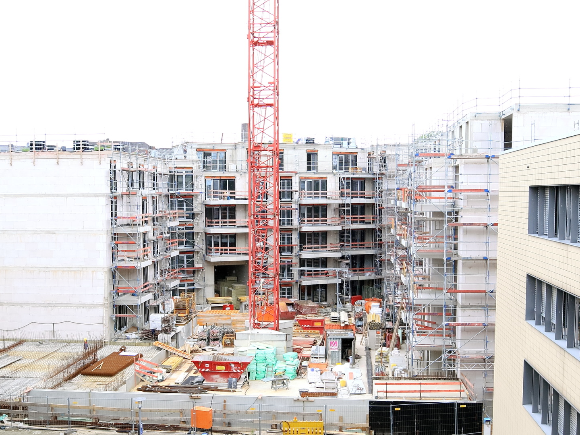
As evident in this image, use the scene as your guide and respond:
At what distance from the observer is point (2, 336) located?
33292mm

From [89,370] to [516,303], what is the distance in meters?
21.0

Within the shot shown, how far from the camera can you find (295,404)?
78.7 feet

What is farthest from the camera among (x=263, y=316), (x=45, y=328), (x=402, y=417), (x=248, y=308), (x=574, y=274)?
(x=248, y=308)

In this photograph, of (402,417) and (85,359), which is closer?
(402,417)

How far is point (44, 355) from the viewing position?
30.0m

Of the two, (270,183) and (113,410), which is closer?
(113,410)

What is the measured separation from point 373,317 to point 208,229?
16.8m

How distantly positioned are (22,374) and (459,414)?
20.9 meters

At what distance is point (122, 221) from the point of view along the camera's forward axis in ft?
115

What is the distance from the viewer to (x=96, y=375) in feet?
88.8

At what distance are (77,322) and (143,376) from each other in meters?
8.18

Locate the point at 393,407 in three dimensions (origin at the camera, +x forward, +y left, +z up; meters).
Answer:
(23.09, -4.37, -8.05)

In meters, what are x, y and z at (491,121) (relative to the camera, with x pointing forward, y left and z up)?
(25.82, -9.48, 4.53)

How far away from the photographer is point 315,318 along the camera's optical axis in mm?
40438

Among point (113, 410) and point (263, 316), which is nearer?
point (113, 410)

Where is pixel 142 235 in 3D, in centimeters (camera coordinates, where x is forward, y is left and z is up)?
(3656, 1000, -124)

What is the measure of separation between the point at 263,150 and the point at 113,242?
1326 centimetres

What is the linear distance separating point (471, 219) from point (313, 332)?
16.5m

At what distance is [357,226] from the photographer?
49.9 meters

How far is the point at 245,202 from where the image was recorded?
47352 mm

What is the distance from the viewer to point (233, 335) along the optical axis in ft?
123

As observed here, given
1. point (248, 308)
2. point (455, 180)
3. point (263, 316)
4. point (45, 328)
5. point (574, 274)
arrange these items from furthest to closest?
1. point (248, 308)
2. point (263, 316)
3. point (45, 328)
4. point (455, 180)
5. point (574, 274)
